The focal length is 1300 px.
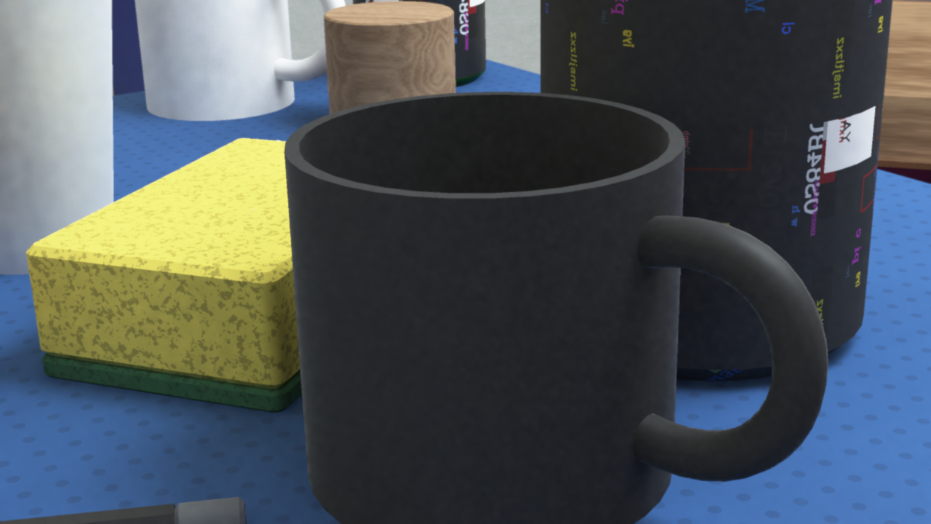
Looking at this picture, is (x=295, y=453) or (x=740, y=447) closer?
(x=740, y=447)

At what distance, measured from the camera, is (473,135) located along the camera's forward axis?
1.014ft

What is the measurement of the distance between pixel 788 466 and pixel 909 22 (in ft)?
4.930

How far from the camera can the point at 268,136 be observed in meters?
0.566

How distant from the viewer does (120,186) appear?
50.1cm

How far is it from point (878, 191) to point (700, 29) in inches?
8.11

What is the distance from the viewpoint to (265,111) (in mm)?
603

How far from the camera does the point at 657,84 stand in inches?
11.90

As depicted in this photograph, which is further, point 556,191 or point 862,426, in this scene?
point 862,426

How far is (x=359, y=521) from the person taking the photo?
0.875ft

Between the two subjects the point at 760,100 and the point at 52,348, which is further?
the point at 52,348

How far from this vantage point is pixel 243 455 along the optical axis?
0.986 ft

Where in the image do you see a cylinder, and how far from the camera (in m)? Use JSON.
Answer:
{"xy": [388, 52], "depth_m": 0.540}

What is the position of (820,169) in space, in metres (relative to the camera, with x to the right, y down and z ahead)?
(0.084, -0.022, 0.310)

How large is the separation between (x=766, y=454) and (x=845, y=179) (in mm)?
99

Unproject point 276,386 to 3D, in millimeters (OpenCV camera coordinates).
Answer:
(-46, 30, 317)

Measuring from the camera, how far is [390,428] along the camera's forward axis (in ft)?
0.831

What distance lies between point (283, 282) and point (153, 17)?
0.312m
